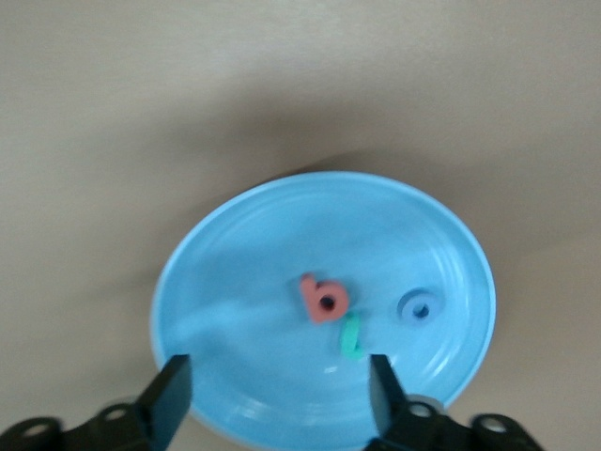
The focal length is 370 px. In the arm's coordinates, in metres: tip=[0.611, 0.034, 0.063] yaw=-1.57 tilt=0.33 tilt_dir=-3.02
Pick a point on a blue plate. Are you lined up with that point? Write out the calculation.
Blue plate: at (278, 385)
Going straight down, the gripper lands at: (281, 291)
Gap right in the image ≈ -0.005 m
Gap up in the image ≈ -0.070 m
Image right, in the arm's axes = (cos(yaw), sin(yaw)) = (cos(-1.57), sin(-1.57)) = (0.001, -1.000)
Image up, in the arm's axes = (-sin(yaw), cos(yaw)) = (1.000, 0.001)
Move = gap right × image right + gap up × image up = -0.005 × (0.001, -1.000) + (-0.070) × (1.000, 0.001) = (-0.070, 0.005) m
New position = tip + move = (0.611, 0.034) + (-0.070, 0.005) = (0.541, 0.039) m
Length of the move = √((-0.070)² + 0.005²) = 0.070 m
Lined up (within 0.02 m)? 0.070 ≥ 0.02, so no
